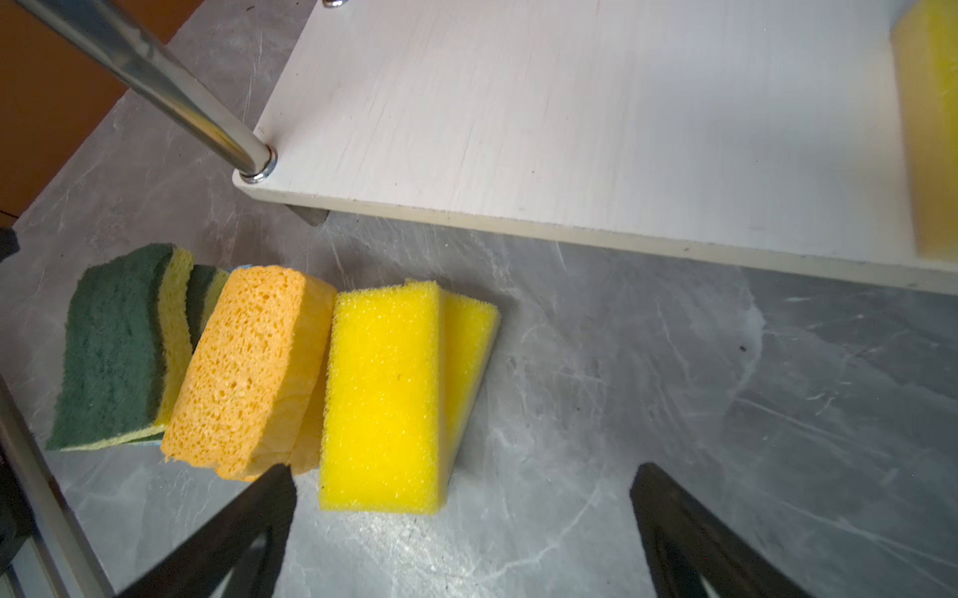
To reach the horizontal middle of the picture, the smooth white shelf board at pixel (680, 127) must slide left.
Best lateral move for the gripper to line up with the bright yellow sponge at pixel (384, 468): left.
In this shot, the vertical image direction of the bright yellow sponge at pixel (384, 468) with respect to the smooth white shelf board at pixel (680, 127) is down.
